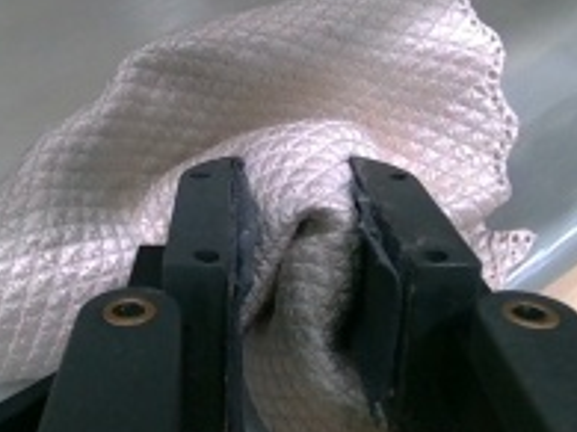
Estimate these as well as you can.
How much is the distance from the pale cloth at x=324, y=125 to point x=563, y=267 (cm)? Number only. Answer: 5
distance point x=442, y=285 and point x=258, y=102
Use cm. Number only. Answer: 7
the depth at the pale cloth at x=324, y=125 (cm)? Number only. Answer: 13
